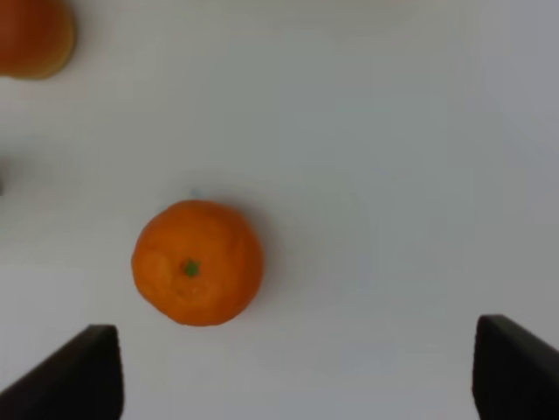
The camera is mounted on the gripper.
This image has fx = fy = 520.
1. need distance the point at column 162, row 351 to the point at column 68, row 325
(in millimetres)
approx 63 millimetres
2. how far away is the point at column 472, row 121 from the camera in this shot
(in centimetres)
Estimated at 33.6 centimetres.
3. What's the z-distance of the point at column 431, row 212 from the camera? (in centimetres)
Close to 33.2 centimetres.
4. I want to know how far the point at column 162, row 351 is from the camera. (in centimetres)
The point at column 162, row 351 sits about 33.3 centimetres away.
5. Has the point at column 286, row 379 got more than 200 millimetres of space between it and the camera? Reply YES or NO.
YES
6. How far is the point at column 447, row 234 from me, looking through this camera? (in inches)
Approximately 13.0 inches.
